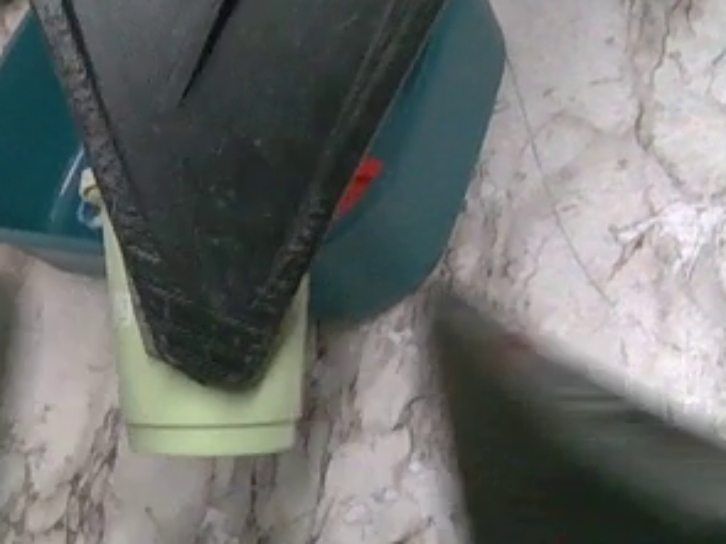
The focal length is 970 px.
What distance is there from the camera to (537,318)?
0.13 m

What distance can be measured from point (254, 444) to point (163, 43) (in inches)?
2.21

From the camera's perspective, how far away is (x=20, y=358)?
0.43 meters

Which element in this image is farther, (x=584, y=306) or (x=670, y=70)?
(x=670, y=70)

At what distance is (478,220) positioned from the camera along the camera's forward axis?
1.155 feet

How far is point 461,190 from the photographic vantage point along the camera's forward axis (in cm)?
34.4

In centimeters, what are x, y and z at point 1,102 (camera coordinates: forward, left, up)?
(43.9, 17.3, 8.1)

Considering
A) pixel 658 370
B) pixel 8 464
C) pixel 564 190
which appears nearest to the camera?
pixel 658 370

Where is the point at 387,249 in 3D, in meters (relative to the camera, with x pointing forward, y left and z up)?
(0.314, -0.007, 0.007)

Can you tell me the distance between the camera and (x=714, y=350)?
293 millimetres

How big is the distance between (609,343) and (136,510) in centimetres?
18.1

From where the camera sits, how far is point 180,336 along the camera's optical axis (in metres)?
0.12

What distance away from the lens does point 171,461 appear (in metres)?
0.37

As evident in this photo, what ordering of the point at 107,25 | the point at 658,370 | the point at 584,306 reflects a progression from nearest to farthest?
the point at 107,25
the point at 658,370
the point at 584,306

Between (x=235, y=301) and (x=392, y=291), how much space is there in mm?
216

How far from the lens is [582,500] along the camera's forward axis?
11.4 centimetres

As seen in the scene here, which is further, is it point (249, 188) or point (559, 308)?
point (559, 308)

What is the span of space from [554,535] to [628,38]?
0.891 feet

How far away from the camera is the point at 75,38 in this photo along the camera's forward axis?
0.352ft

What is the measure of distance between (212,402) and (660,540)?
59 mm

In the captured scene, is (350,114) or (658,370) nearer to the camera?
(350,114)

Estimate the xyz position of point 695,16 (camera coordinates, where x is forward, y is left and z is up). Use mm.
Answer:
(348, -116, 90)
